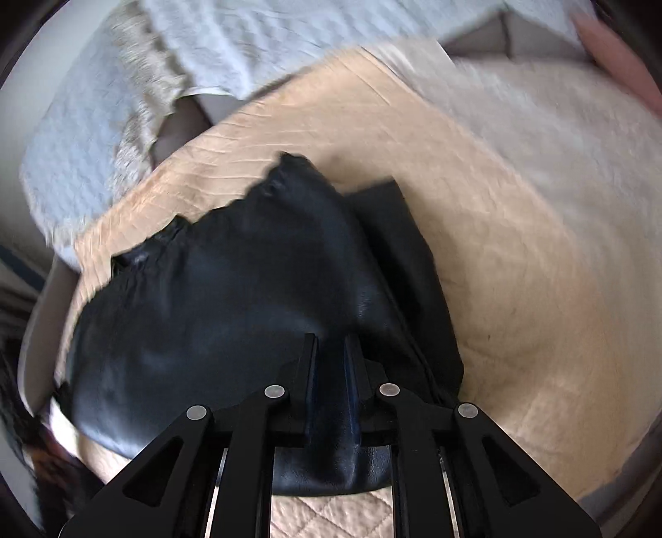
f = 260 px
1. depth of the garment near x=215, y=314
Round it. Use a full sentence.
In camera coordinates, the garment near x=215, y=314 has a depth of 17 cm.
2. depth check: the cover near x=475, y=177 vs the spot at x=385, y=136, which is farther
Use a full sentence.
Measured from the camera, the farther of the cover near x=475, y=177 and the spot at x=385, y=136 is the spot at x=385, y=136.
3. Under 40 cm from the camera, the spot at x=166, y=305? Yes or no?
Yes.
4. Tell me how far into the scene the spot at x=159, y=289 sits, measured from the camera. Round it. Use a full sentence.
In camera coordinates, the spot at x=159, y=289 has a depth of 22 cm.
